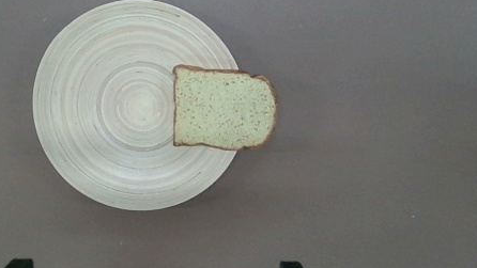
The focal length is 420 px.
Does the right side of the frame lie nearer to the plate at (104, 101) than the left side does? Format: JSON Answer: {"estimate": "no"}
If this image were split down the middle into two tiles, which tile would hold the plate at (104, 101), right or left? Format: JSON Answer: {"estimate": "left"}
